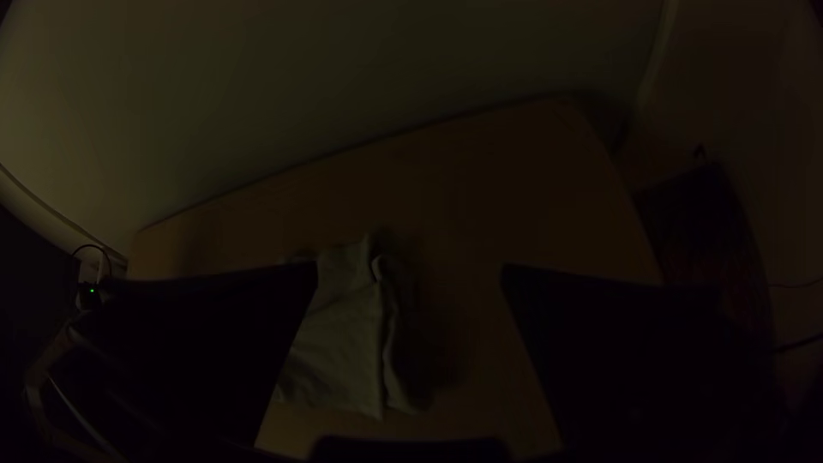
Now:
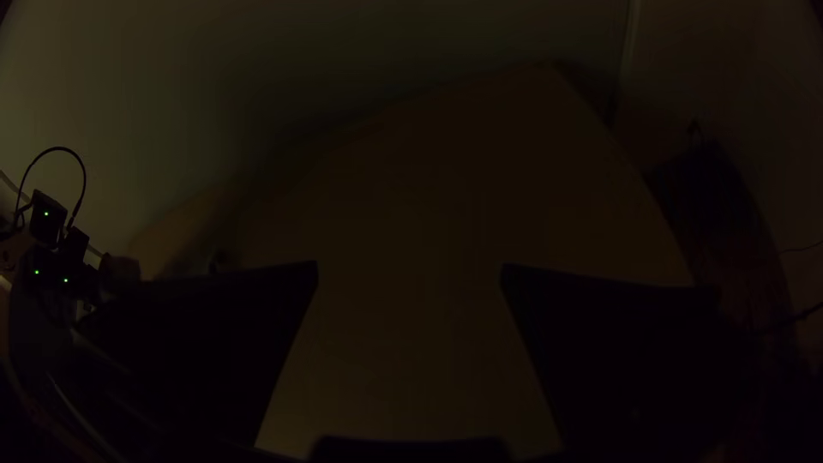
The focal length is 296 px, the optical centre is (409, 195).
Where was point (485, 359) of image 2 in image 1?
[493, 388]
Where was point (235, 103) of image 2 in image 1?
[252, 117]
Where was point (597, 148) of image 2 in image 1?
[610, 202]
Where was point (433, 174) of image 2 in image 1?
[456, 214]
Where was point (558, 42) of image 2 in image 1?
[583, 73]
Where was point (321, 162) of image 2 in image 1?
[342, 185]
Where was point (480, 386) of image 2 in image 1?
[487, 409]
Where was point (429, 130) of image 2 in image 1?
[453, 165]
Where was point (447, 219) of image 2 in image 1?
[467, 261]
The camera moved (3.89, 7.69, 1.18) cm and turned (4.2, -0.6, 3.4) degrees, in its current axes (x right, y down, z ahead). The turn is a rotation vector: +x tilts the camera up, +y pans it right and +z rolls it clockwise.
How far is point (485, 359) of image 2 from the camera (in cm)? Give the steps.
Same point in image 1: (493, 388)
Lens distortion: too large to triangulate
Depth ≈ 24.5 cm
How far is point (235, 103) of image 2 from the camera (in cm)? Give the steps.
Same point in image 1: (252, 117)
Lens distortion: too large to triangulate
Depth ≈ 42.4 cm
